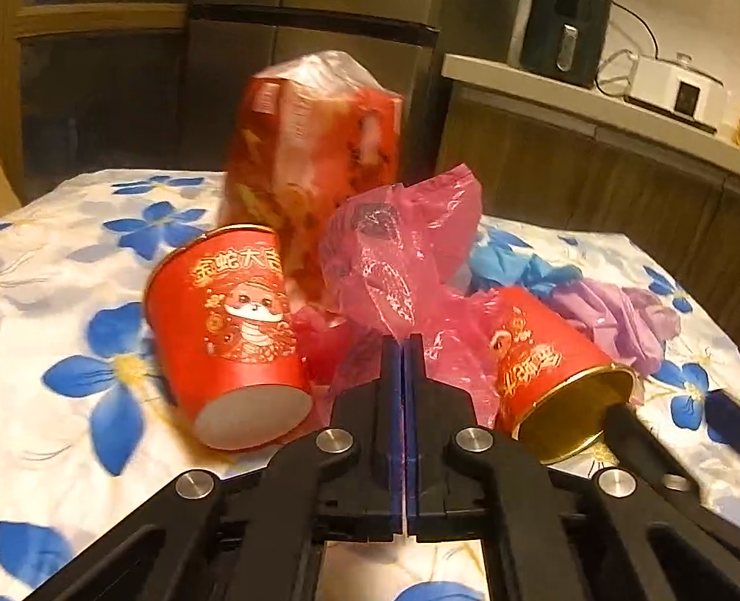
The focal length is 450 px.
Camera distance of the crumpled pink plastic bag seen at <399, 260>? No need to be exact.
about 151 mm
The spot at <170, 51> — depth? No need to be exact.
about 1062 mm
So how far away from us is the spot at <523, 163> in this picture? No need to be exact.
about 869 mm
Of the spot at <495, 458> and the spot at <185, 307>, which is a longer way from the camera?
the spot at <185, 307>
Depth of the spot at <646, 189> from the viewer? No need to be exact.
about 761 mm
